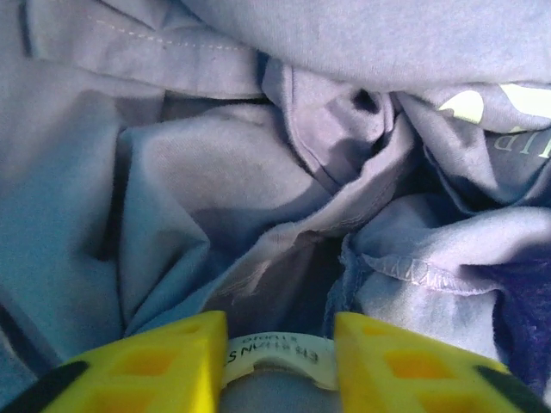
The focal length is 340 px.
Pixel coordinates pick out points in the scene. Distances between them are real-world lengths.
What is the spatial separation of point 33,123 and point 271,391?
0.11 meters

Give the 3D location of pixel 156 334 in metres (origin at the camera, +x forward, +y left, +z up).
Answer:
(0.076, 0.027, -0.029)

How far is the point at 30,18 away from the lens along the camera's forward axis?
0.11 metres

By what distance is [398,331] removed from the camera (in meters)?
0.08

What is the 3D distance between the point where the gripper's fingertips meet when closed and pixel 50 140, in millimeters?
95

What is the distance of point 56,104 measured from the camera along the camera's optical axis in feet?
0.37

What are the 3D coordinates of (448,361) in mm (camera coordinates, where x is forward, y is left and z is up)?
(65, -34, -30)

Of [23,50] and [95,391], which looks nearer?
[95,391]

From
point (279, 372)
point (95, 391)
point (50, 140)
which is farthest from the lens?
point (50, 140)

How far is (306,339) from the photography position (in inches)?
3.46

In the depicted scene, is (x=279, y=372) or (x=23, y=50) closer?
(x=279, y=372)

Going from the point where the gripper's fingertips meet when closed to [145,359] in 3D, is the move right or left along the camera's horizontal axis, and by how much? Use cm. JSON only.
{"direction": "left", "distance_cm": 2.9}

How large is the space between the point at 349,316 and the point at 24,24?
13.7cm

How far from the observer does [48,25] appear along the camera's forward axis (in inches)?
4.37

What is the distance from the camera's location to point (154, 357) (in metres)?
0.07

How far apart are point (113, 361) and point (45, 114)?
0.09 m

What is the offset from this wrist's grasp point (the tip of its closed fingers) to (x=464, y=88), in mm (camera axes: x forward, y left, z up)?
(17, -61, 73)

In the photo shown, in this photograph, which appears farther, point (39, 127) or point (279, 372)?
point (39, 127)

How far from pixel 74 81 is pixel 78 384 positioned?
3.90 inches

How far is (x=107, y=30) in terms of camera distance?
11.4 centimetres

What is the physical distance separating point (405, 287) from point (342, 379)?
0.03 meters

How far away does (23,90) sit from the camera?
0.11 meters

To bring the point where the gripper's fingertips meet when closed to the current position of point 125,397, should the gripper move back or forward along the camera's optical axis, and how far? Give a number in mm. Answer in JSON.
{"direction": "back", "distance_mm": 35}

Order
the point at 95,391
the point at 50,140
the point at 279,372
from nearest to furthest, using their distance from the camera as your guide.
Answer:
the point at 95,391 < the point at 279,372 < the point at 50,140

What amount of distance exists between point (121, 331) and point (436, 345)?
92 millimetres

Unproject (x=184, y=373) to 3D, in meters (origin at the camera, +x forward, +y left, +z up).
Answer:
(0.061, 0.017, -0.031)

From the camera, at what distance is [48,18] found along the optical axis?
111 mm
